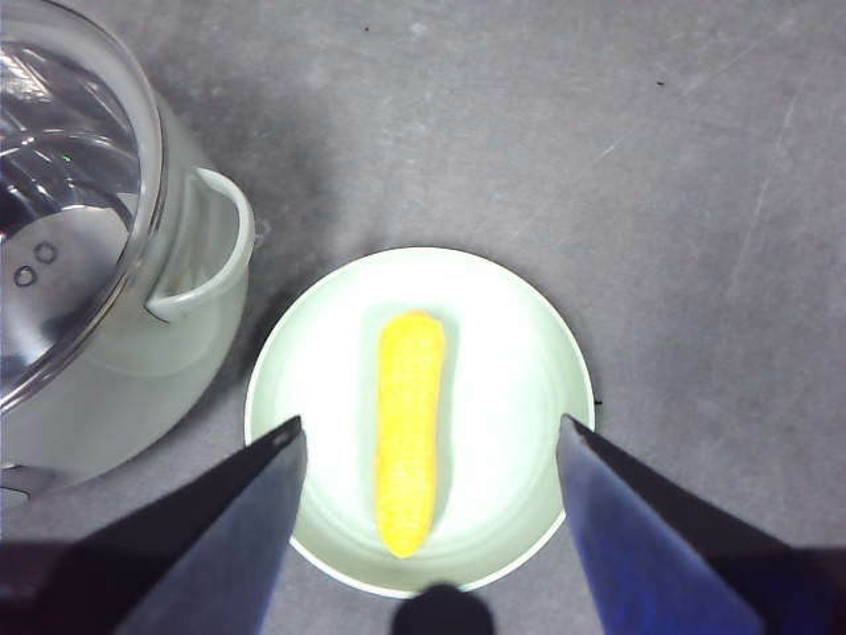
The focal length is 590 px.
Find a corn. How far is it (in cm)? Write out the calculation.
Pixel: (411, 429)
Edges: (406, 557), (412, 311)
Span in the image = sqrt((412 - 406)^2 + (557 - 311)^2) = 246 px
True span ≈ 13.4 cm
Depth = focal length * true span / span in the image = 590 * 13.4 / 246 = 32.1 cm
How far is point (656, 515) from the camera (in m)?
0.089
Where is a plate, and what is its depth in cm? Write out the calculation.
Pixel: (529, 344)
Edges: (352, 262), (496, 579)
Span in the image = sqrt((496 - 352)^2 + (579 - 262)^2) = 348 px
True span ≈ 19.9 cm
Depth = focal length * true span / span in the image = 590 * 19.9 / 348 = 33.7 cm
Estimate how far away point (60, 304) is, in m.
0.378
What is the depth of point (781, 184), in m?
0.411
